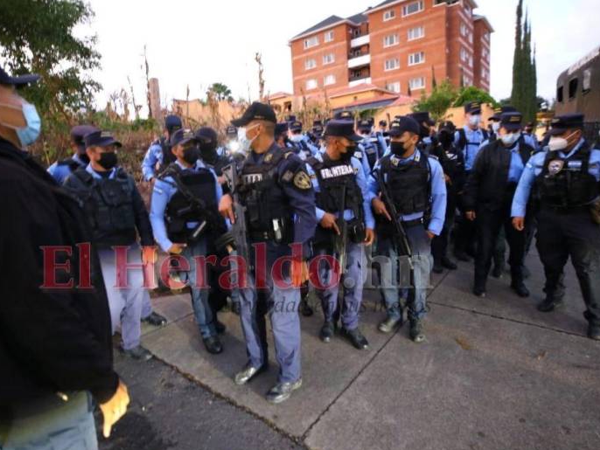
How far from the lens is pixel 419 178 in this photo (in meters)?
3.38

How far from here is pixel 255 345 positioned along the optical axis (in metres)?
2.85

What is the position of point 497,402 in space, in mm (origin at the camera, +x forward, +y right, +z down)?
(2561, 1312, 1182)

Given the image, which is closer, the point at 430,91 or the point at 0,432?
the point at 0,432

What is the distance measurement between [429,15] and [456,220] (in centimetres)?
4499

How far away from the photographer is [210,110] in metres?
11.3

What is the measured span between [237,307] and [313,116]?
1275 centimetres

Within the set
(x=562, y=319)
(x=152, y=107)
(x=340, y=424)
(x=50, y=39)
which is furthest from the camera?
(x=152, y=107)

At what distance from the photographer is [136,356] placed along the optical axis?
10.8 ft

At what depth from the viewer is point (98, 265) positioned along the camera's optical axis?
1317mm

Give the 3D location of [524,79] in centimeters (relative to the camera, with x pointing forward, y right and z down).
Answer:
(3286, 1909, -1238)

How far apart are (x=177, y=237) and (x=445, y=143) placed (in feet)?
13.3

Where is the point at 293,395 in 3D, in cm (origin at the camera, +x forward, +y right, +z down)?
(271, -5, 122)

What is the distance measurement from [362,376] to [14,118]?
266cm

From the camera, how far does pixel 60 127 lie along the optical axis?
8290mm

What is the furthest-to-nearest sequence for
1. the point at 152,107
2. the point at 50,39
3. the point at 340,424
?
1. the point at 152,107
2. the point at 50,39
3. the point at 340,424

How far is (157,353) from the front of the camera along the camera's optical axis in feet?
11.1

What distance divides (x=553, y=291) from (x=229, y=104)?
11.4 metres

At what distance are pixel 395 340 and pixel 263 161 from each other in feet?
6.63

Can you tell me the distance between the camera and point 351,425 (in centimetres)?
240

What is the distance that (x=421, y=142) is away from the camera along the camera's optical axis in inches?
183

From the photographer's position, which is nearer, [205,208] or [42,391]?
[42,391]
